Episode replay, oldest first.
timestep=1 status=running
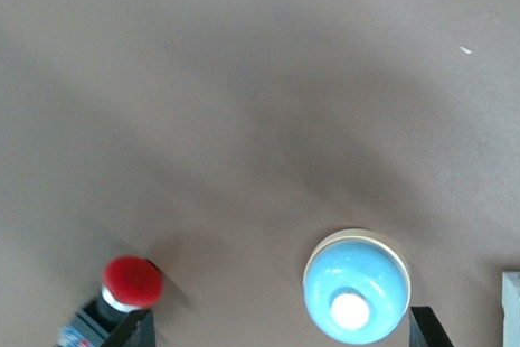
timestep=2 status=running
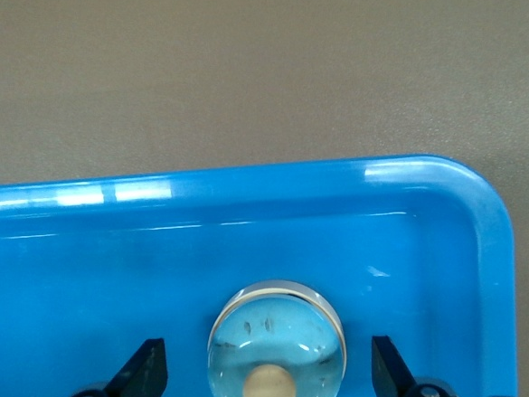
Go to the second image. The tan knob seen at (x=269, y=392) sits 13 centimeters from the camera.
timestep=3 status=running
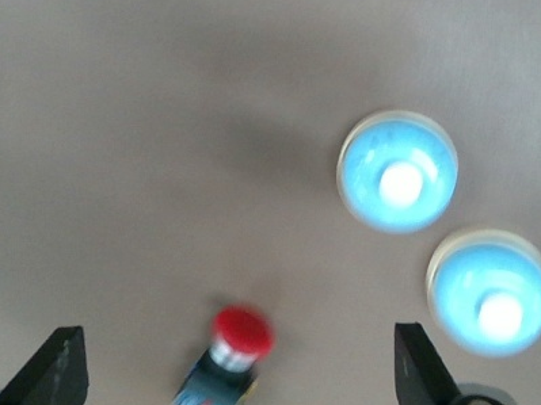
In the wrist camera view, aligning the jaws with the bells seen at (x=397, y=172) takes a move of 7 centimeters right and 3 centimeters up.
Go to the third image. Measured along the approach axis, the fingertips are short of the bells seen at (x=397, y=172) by 9 centimeters.
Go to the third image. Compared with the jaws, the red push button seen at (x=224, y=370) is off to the left.
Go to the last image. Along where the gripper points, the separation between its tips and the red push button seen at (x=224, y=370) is 13 centimeters.
